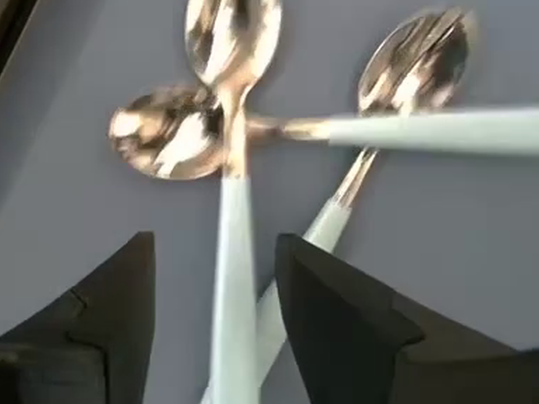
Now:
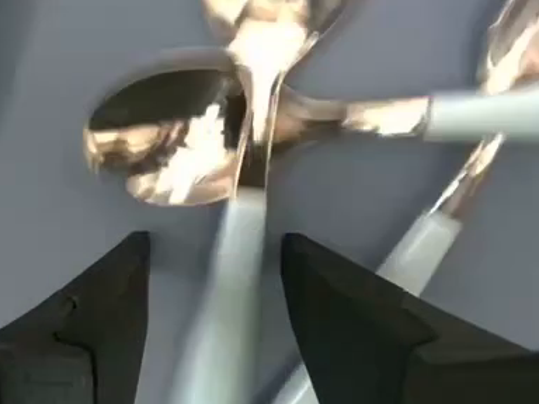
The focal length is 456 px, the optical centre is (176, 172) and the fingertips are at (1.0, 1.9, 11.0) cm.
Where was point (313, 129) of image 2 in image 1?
[258, 132]
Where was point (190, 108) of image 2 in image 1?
[182, 113]
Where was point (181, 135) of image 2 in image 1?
[175, 129]
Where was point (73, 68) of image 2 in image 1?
[104, 83]
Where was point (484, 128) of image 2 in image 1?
[365, 137]
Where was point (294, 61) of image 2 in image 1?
[248, 88]
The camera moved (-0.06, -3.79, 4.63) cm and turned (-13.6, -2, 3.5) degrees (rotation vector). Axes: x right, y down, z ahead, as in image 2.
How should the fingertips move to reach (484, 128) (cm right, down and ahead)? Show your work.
Match in image 1: (365, 137)
Lens distortion: small
With the camera's turn undone = (365, 137) rotated by (13.6, 2, -3.5) degrees = (388, 9)
Disparity in y = 9 - 128 = -119 px
Pixels from centre = 9 - 172 = -163 px
Depth = (focal length * move down - pixels from centre * move ahead) / disparity = (456 * (-3.79) - (-163) * 4.63) / (-119) = (-1728.24 - (-754.69)) / (-119) = -973.55 / (-119) = 8.2 cm
Right of the camera = (x - centre x) * depth / focal length = (484 - 176) * 8.2 / 456 = 5.5 cm
Down from the camera = (y - centre y) * depth / focal length = (128 - 172) * 8.2 / 456 = -0.8 cm
From the fingertips = (right, down, depth) - fingertips = (5.5, -0.8, 8.2) - (1.0, 1.9, 11.0) = (4.5, -2.7, -2.8) cm
If I closed now, would that point be between the fingertips? no
